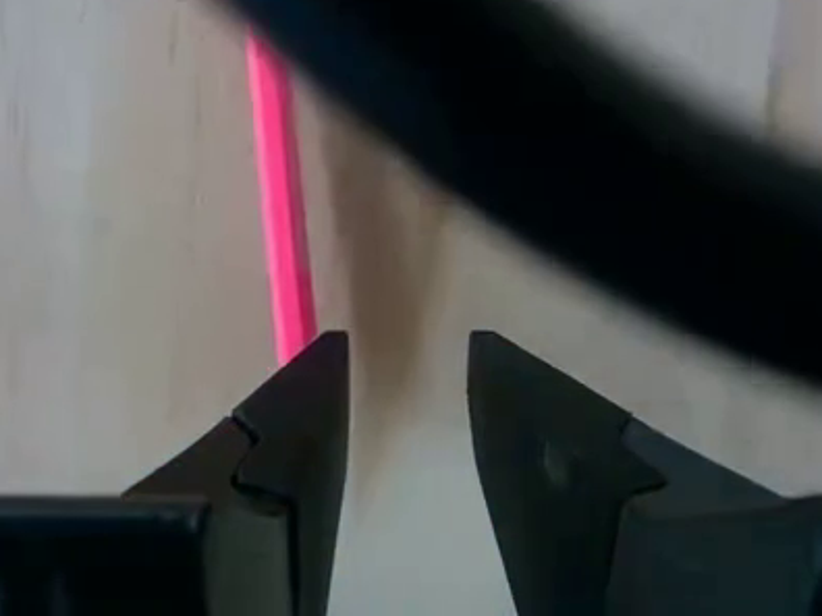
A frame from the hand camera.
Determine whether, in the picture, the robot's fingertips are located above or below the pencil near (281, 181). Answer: The robot's fingertips appear below the pencil near (281, 181) in the picture.
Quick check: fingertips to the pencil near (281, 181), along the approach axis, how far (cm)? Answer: Approx. 3.2 centimeters.
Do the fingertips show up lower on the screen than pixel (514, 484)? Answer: No.
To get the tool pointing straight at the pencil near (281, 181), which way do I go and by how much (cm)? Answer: Roughly 2.5 centimeters to the left and 2.2 centimeters up.
